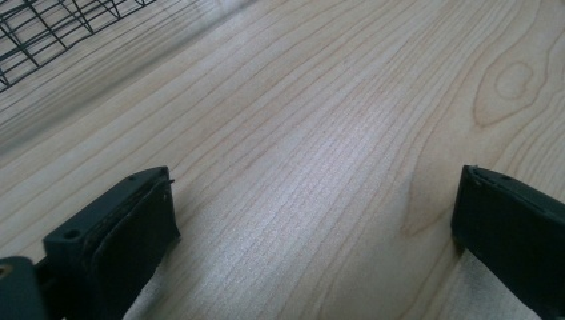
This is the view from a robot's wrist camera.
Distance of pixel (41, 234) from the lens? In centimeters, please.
The camera is 9.5 centimeters from pixel (41, 234).
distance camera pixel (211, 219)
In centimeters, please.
Roughly 9.8 centimeters from the viewpoint.
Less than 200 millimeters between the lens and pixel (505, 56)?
yes
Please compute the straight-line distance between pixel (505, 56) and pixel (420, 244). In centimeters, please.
Looks like 10.3 centimeters.
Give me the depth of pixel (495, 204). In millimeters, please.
Maybe 71 millimeters.
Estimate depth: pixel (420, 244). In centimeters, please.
Around 9.5 centimeters.
